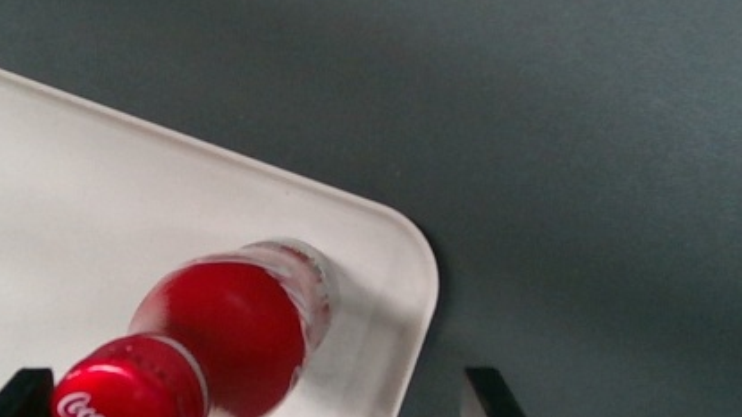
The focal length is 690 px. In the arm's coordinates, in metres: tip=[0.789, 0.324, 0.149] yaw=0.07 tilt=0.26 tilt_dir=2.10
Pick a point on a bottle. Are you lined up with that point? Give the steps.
Bottle: pixel (220, 340)
Spot straight below the gripper: (272, 354)
Gap right in the picture ≈ -0.013 m
Gap up in the picture ≈ 0.006 m
Picture right, in the arm's axes = (cos(yaw), sin(yaw)) = (cos(0.07), sin(0.07)) = (0.998, 0.070)
Picture up, in the arm's axes = (-sin(yaw), cos(yaw)) = (-0.070, 0.998)
Move = gap right · picture right + gap up · picture up = -0.013 · (0.998, 0.070) + 0.006 · (-0.070, 0.998) = (-0.013, 0.005) m
New position = tip + move = (0.789, 0.324) + (-0.013, 0.005) = (0.776, 0.329) m
Distance to move = √((-0.013)² + 0.005²) = 0.014 m
Lined up (within 0.02 m)? 0.014 < 0.02, so yes
